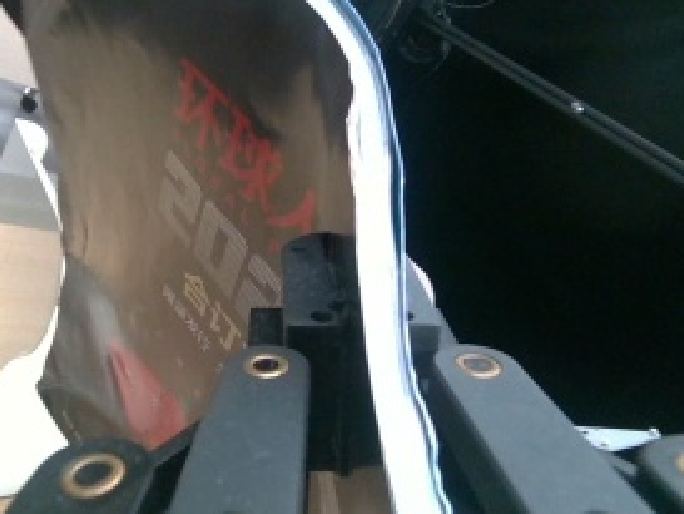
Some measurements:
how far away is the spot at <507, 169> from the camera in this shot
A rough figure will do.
149 centimeters.
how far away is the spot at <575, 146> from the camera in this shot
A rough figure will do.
138 centimeters.
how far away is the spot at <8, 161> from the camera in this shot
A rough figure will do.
29 centimeters.
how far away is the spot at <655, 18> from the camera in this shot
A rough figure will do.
127 centimeters.
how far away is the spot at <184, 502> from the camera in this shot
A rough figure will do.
5 centimeters.
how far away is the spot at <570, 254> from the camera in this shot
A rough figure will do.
138 centimeters.
